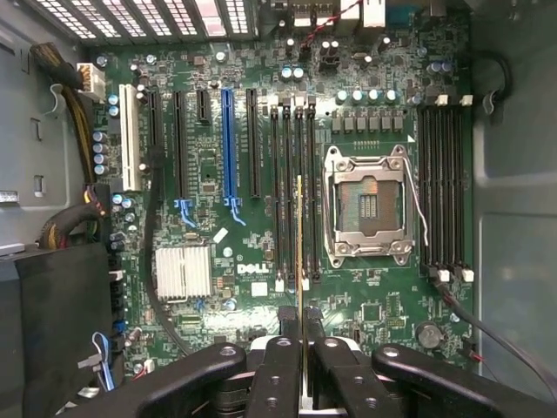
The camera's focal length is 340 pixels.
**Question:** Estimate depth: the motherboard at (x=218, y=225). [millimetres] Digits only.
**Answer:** 292

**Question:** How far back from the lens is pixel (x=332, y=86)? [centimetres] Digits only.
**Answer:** 28.8

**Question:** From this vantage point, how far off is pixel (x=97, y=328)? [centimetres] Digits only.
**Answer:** 24.8

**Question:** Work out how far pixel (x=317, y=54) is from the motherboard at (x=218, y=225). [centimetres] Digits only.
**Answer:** 16.7

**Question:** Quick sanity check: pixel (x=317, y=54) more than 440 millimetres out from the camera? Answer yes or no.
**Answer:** No.

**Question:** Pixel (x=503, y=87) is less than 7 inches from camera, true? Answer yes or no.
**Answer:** No.

